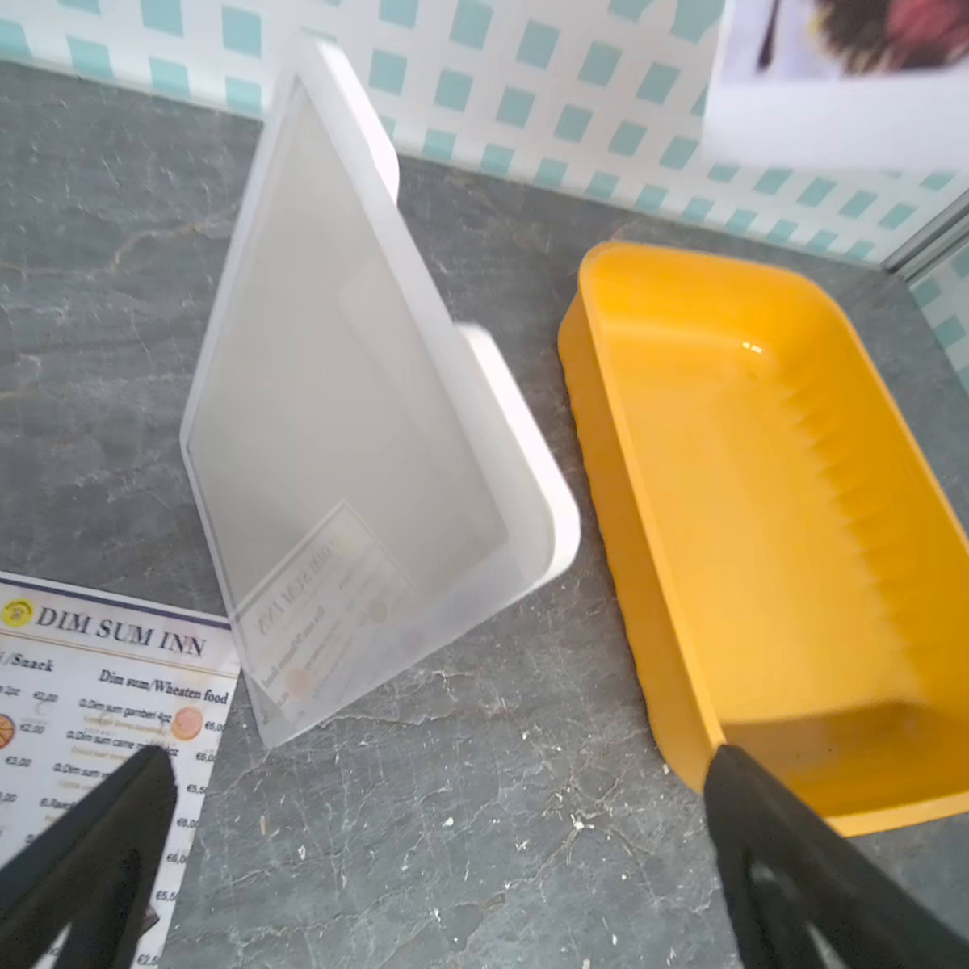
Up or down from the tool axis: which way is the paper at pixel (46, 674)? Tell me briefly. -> Move the gripper down.
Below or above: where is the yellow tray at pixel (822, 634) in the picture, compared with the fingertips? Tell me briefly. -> The yellow tray at pixel (822, 634) appears above the fingertips in the picture.
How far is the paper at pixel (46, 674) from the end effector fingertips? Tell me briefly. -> My estimate: 23.9 centimeters.
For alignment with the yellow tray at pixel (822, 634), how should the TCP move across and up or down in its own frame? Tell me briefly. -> It's 27.4 centimeters right and 18.1 centimeters down.
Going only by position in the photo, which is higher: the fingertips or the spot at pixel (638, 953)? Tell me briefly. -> In the photo, the fingertips appear higher than the spot at pixel (638, 953).
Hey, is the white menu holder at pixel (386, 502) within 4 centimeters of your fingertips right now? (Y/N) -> N
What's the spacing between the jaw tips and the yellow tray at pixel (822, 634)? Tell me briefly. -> Something like 40.1 centimeters.
